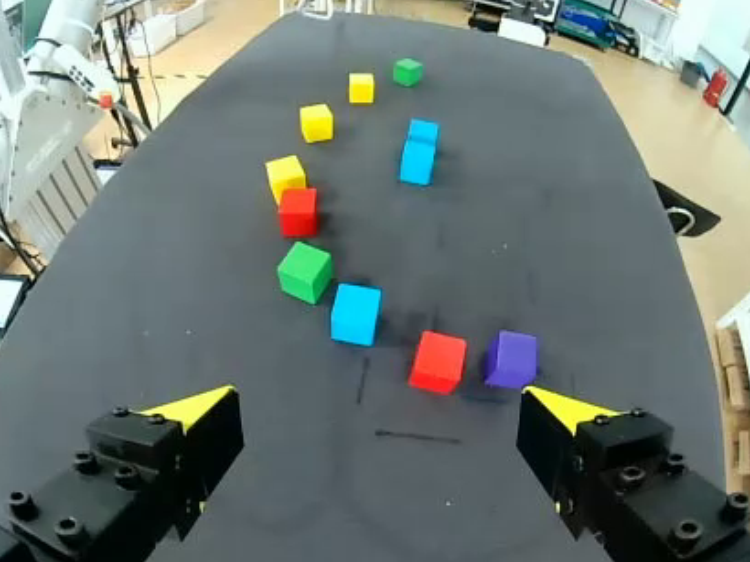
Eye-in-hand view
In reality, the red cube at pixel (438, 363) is 3 centimetres wide.
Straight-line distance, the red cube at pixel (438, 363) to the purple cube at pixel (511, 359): 5 centimetres.
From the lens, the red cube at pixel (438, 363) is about 24 centimetres away.
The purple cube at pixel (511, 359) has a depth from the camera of 24 centimetres.
